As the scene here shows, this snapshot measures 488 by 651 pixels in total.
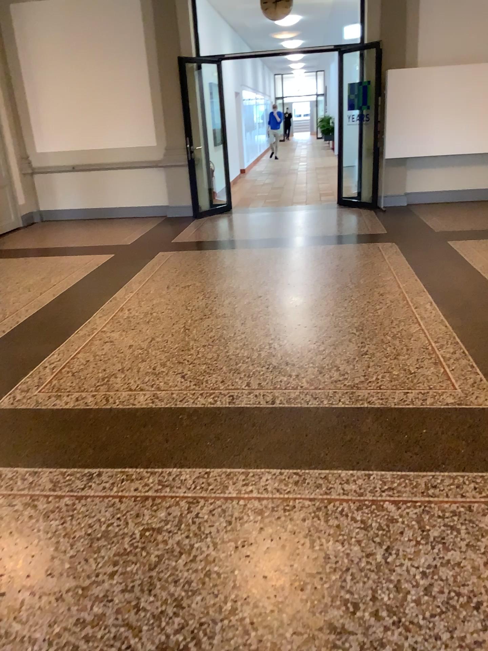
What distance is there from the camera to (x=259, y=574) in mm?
1809

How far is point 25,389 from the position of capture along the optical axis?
323 centimetres

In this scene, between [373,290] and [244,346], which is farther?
[373,290]

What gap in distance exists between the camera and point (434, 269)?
4.85m

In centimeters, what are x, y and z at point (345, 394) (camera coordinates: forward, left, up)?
(293, -56, -41)

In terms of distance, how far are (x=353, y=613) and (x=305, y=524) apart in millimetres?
404

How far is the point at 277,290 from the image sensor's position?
4676 millimetres

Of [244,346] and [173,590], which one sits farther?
[244,346]

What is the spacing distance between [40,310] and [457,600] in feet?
12.8

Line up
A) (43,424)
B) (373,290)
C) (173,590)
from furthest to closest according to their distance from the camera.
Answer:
(373,290), (43,424), (173,590)

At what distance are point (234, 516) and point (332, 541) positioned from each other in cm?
39

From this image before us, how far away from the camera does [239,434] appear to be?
2.60 m

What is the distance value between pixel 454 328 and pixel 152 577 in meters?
2.65

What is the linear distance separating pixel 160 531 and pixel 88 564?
0.27m

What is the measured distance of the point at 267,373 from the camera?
3215 mm

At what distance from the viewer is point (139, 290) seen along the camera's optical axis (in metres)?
4.93

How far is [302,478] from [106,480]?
2.75 feet

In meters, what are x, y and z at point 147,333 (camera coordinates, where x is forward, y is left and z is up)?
(3.96, 0.70, -0.11)

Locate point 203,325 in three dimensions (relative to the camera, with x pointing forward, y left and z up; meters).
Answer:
(4.03, 0.29, -0.05)

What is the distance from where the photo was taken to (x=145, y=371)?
3350 millimetres

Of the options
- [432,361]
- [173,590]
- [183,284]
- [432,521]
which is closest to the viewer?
[173,590]

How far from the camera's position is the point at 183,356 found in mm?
3531

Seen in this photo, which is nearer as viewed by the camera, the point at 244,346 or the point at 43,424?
the point at 43,424
